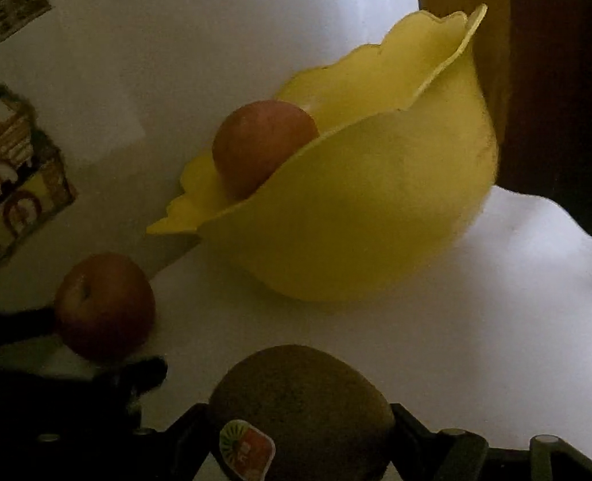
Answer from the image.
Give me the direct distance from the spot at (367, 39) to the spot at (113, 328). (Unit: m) 0.330 metres.
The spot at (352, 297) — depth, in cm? 22.5 centimetres.
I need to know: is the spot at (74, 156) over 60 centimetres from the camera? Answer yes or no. No.
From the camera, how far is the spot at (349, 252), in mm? 193 millimetres.
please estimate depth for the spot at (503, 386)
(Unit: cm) 19.8 centimetres.
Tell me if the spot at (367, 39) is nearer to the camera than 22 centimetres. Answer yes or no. No.
